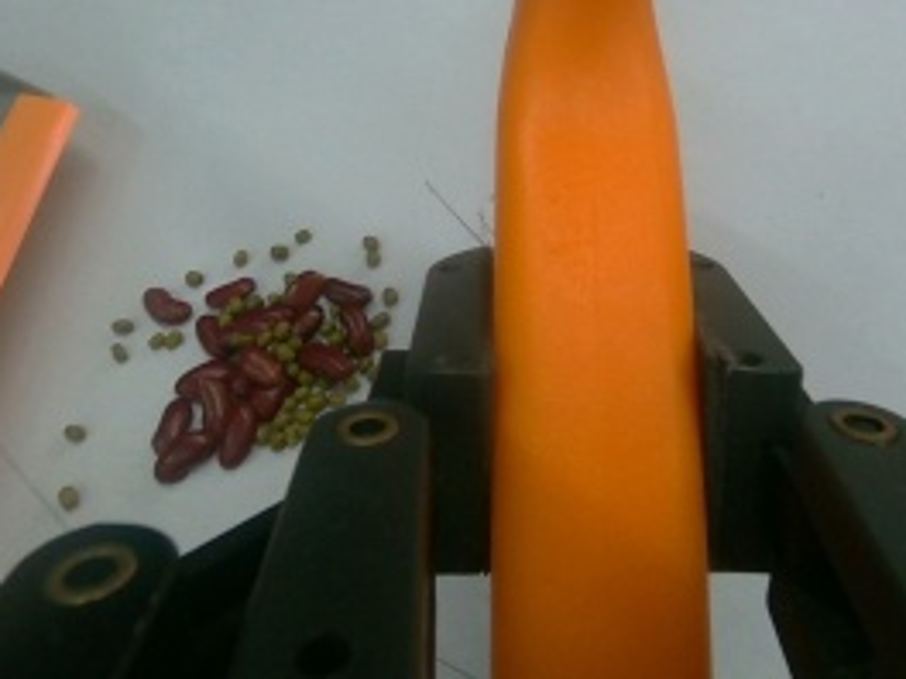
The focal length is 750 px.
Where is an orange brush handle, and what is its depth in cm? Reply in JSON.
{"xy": [598, 557], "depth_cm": 7.3}
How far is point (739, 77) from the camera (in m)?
0.248
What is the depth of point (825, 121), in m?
0.237
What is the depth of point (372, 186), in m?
0.230
